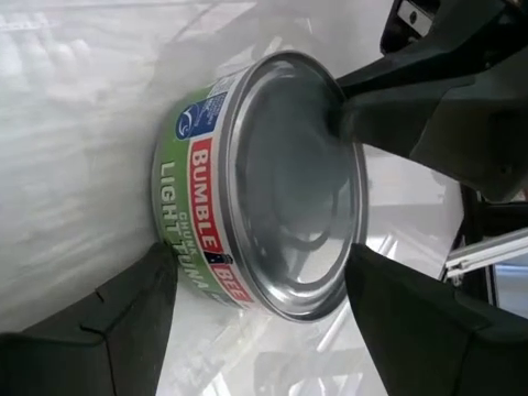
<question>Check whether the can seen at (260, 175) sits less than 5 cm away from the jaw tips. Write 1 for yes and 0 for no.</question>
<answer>1</answer>
